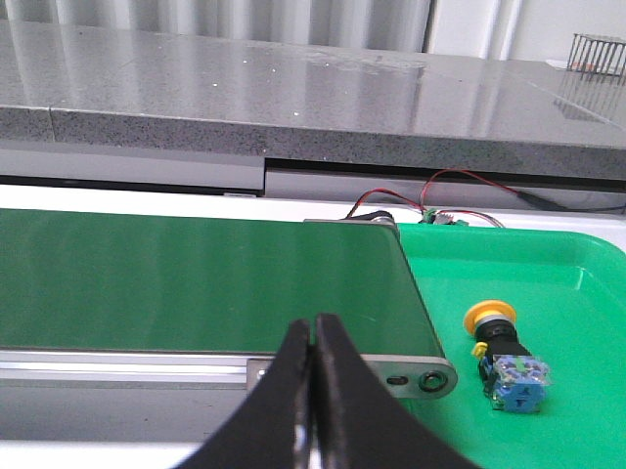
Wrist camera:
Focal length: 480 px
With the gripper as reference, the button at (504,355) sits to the right.
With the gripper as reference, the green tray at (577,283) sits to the right.
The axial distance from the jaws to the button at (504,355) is eighteen centimetres.
